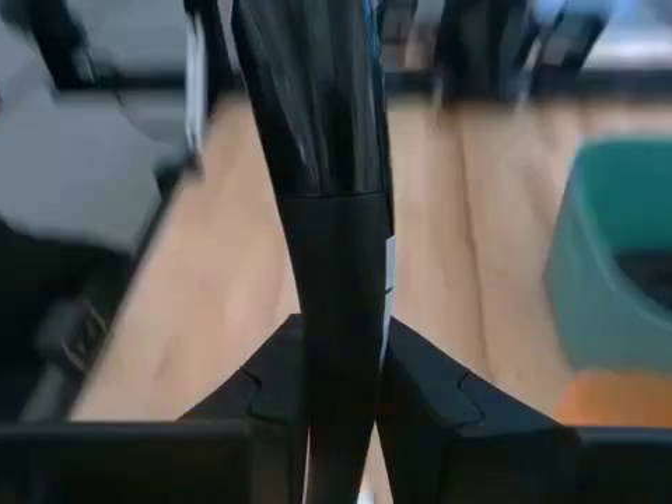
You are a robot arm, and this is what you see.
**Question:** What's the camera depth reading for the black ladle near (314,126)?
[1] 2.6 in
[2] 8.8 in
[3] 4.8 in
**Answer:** 1

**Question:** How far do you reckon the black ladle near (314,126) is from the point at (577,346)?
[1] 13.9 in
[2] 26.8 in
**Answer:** 1

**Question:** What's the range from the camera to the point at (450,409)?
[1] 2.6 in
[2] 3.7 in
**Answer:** 1

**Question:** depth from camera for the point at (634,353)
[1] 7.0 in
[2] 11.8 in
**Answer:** 2

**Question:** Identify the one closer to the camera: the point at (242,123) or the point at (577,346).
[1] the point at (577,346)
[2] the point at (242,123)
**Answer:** 1

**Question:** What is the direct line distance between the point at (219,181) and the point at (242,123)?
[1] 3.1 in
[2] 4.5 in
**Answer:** 2

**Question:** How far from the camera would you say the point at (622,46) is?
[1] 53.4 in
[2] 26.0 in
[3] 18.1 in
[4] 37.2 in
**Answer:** 2

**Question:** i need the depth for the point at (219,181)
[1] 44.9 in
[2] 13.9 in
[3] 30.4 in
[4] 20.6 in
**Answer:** 4

